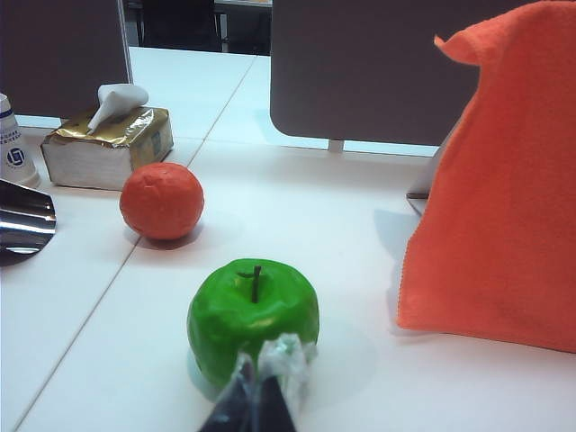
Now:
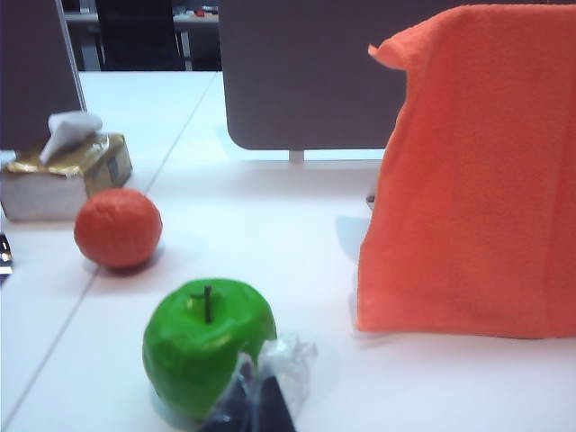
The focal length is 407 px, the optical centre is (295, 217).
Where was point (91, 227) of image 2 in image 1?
[137, 198]
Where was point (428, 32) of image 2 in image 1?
[506, 27]
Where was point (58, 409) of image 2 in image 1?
[97, 372]
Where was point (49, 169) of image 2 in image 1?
[97, 138]
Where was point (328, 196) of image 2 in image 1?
[367, 189]
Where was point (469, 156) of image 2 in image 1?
[532, 159]
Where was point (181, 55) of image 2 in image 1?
[218, 37]
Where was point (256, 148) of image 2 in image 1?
[297, 134]
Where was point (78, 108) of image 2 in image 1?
[125, 81]
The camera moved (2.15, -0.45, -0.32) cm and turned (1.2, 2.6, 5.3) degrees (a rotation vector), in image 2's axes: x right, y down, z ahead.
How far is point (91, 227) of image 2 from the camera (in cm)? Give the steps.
Match in image 1: (137, 198)
Lens distortion: small
With the camera's turn undone = (137, 198) rotated by (-1.2, -2.6, -5.3) degrees = (115, 222)
Disparity in x = 115 - 91 = 24 px
Pixels from centre = 115 - 295 = -180 px
Depth = (focal length * move right - pixels from centre * move ahead) / disparity = (407 * 2.15 - (-180) * (-0.32)) / 24 = (875.05 - 57.6) / 24 = 817.45 / 24 = 34.1 cm
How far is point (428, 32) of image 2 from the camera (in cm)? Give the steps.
Match in image 1: (506, 27)
Lens distortion: small
With the camera's turn undone = (506, 27) rotated by (-1.2, -2.6, -5.3) degrees = (464, 24)
Disparity in x = 464 - 428 = 36 px
Pixels from centre = 464 - 295 = 169 px
Depth = (focal length * move right - pixels from centre * move ahead) / disparity = (407 * 2.15 - 169 * (-0.32)) / 36 = (875.05 - (-54.08)) / 36 = 929.13 / 36 = 25.8 cm
